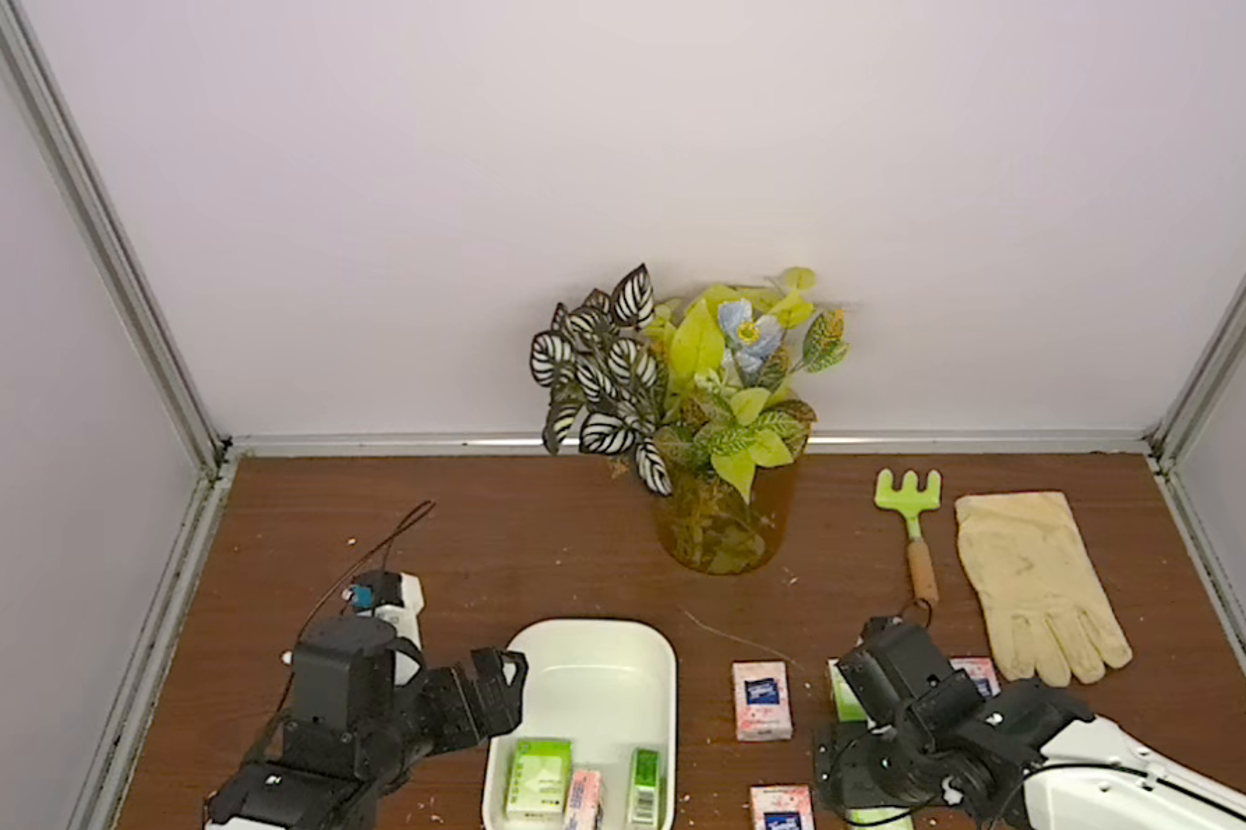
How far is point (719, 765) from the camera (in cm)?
97.2
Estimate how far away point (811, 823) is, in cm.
90.1
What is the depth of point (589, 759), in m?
0.96
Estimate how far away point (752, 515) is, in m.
1.13
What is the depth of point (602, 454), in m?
0.94
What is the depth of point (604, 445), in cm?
94.7
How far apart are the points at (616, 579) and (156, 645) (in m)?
0.51
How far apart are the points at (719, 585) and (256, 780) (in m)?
0.60
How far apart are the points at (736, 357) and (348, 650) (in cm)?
51.9
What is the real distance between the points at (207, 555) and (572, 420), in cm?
48.4
